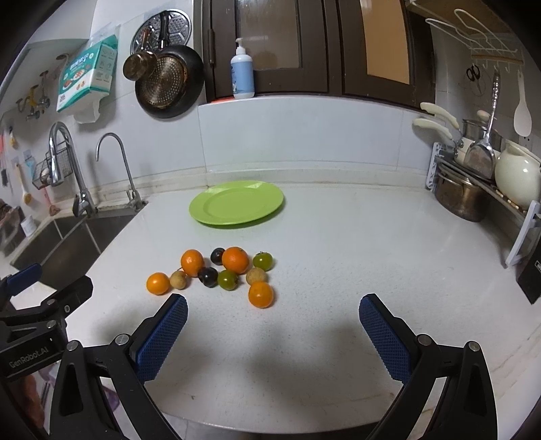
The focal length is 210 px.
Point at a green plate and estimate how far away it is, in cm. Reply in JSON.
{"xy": [237, 202], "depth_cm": 48.3}
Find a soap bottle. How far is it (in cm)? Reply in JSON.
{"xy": [241, 63], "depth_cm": 40.0}
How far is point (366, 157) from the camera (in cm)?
53.5
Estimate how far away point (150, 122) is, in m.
0.481
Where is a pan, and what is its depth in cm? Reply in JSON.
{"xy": [173, 87], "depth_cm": 39.4}
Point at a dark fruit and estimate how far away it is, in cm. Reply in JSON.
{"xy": [207, 275], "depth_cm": 26.9}
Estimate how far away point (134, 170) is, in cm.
56.9
